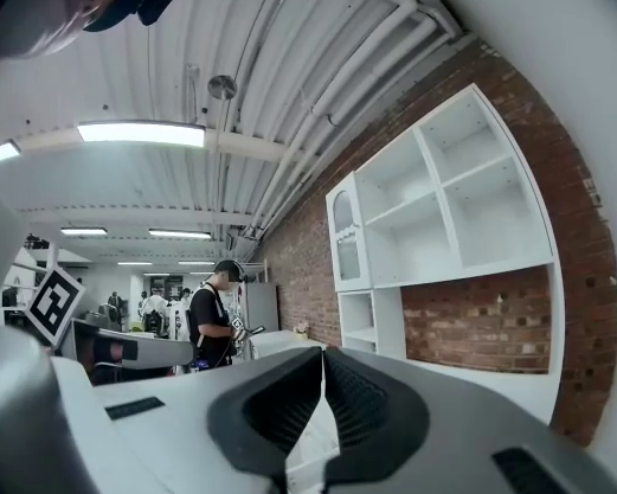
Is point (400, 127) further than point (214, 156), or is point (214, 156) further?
point (214, 156)

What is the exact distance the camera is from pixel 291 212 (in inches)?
104.46

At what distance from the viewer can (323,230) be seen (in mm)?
1824

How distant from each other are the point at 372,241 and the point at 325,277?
954 mm

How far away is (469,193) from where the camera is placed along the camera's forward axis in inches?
20.75

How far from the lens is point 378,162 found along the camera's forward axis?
0.852 metres

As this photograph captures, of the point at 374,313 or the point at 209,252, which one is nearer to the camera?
the point at 374,313

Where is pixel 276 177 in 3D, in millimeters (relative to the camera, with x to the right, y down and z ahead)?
(-355, -766, 1901)

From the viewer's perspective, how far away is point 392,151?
0.761 metres

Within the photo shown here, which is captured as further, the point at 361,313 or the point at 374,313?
the point at 361,313

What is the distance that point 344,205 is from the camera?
3.399ft

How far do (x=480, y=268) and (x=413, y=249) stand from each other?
0.455 metres

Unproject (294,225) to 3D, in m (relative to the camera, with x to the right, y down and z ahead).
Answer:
(-0.204, -0.305, 2.544)

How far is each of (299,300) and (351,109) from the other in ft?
6.876

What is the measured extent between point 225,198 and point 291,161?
1576 millimetres

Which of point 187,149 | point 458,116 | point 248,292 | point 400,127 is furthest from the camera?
point 248,292

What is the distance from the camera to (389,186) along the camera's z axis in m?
1.005

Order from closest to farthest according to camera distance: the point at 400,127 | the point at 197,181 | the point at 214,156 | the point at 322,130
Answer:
the point at 400,127 < the point at 322,130 < the point at 214,156 < the point at 197,181

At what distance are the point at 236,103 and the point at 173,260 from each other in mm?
4475

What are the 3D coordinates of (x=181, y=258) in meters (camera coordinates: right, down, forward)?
(-3.415, 0.273, 4.317)

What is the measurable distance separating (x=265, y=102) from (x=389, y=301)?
189.9 centimetres

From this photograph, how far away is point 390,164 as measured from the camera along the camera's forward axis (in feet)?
2.799

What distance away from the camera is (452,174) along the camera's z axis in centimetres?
64.7
